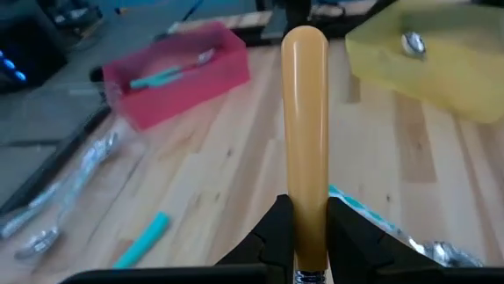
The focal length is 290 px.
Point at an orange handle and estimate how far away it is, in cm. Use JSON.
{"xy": [305, 43], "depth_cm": 9.5}
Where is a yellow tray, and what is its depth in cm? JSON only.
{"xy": [490, 45], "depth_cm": 46.2}
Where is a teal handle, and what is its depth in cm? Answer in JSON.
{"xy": [154, 231], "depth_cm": 34.4}
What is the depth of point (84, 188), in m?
0.431
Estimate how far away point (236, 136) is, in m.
0.448
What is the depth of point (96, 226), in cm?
37.9
